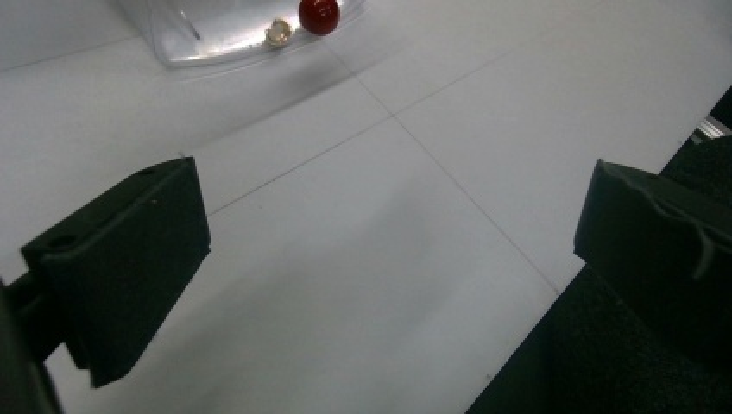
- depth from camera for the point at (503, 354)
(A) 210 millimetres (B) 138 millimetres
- B
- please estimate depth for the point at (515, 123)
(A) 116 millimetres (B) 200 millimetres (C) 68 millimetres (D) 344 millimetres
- B
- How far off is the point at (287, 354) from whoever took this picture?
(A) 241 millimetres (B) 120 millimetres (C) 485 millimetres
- B
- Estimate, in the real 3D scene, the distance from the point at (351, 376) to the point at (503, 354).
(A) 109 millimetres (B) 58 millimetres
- B
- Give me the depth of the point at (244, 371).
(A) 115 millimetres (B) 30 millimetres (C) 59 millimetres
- A
